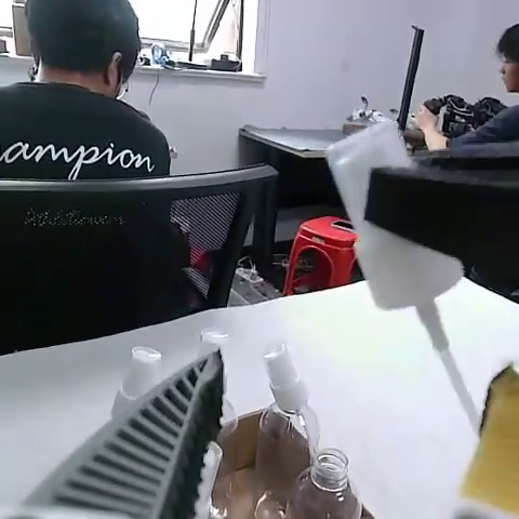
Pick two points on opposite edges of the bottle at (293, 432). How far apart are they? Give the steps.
Actual size ≈ 4.1 cm
Edges: (259, 430), (318, 435)
Size in the image = √((318 − 259)² + (435 − 430)²) = 59 px
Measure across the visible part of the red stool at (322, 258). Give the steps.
Actual size ≈ 26.2 cm
Edges: (291, 252), (354, 264)
Size in the image = √((354 − 291)² + (264 − 252)²) = 64 px
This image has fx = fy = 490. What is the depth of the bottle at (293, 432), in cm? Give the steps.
Depth = focal length × actual size / size in the image = 490 × 4.1 / 59 = 34.1 cm
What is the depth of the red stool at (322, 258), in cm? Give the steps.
Depth = focal length × actual size / size in the image = 490 × 26.2 / 64 = 200.6 cm
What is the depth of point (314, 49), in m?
2.367
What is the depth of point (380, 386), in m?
0.518
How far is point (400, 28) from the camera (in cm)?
256.9
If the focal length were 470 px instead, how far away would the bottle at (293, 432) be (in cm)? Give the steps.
Depth = focal length × actual size / size in the image = 470 × 4.1 / 59 = 32.7 cm
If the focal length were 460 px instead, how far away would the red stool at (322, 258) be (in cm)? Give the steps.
Depth = focal length × actual size / size in the image = 460 × 26.2 / 64 = 188.3 cm
